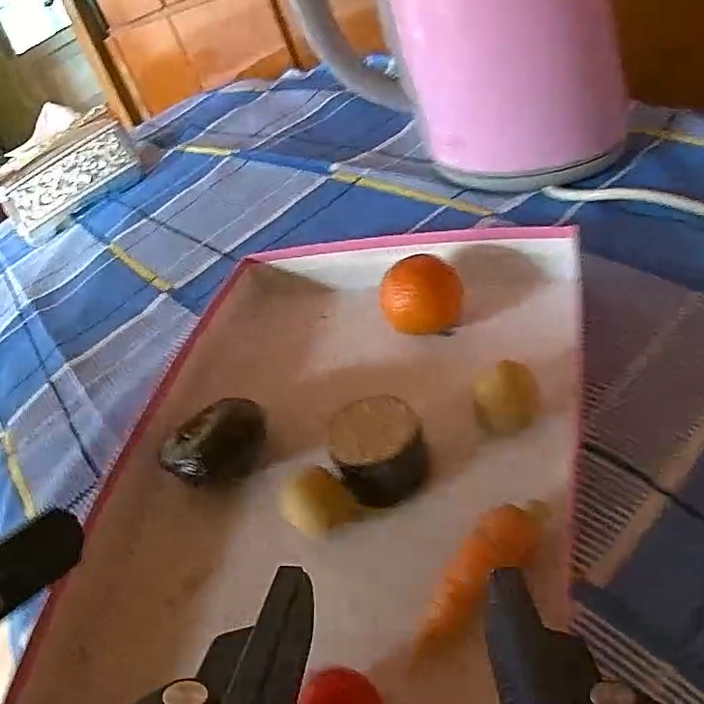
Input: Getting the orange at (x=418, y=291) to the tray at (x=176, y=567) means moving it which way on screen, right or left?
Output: left
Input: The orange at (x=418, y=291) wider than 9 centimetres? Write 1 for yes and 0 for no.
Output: 0
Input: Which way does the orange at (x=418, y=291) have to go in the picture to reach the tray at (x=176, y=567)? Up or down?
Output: down
